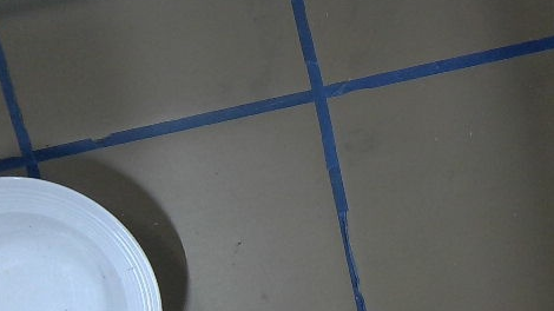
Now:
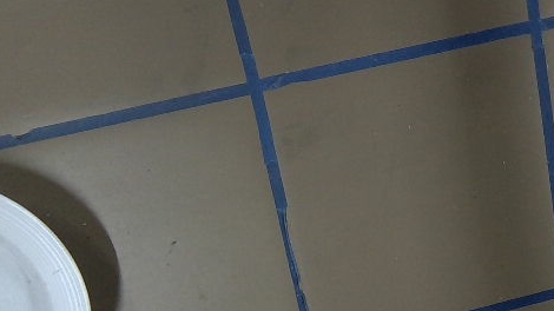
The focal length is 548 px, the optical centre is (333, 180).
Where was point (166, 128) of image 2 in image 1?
[234, 134]
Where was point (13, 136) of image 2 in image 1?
[93, 140]
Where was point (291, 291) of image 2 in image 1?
[350, 294]
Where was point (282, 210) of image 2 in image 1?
[342, 214]
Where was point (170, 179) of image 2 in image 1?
[236, 182]
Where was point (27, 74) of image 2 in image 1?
[107, 82]
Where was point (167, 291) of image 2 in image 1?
[232, 290]
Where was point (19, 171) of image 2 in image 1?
[98, 173]
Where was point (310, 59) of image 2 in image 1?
[373, 67]
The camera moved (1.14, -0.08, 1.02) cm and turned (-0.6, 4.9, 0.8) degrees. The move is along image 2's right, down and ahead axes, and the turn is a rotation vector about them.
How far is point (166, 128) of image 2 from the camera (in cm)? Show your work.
In image 1: (234, 134)
Lens distortion: small
Corrected for the turn = (234, 134) rotated by (0.6, -4.9, -0.8) degrees = (184, 129)
Shift in x = 184 − 166 = 18 px
Pixels from centre = 184 − 333 = -149 px
Depth = (focal length × move right − pixels from centre × move ahead) / shift = (548 × 1.14 − (-149) × 1.02) / 18 = (624.72 − (-151.98)) / 18 = 776.7 / 18 = 43.2 cm
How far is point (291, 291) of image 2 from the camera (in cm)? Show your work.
In image 1: (350, 294)
Lens distortion: small
Corrected for the turn = (350, 294) rotated by (0.6, -4.9, -0.8) degrees = (305, 288)
Shift in x = 305 − 291 = 14 px
Pixels from centre = 305 − 333 = -28 px
Depth = (focal length × move right − pixels from centre × move ahead) / shift = (548 × 1.14 − (-28) × 1.02) / 14 = (624.72 − (-28.56)) / 14 = 653.28 / 14 = 46.7 cm
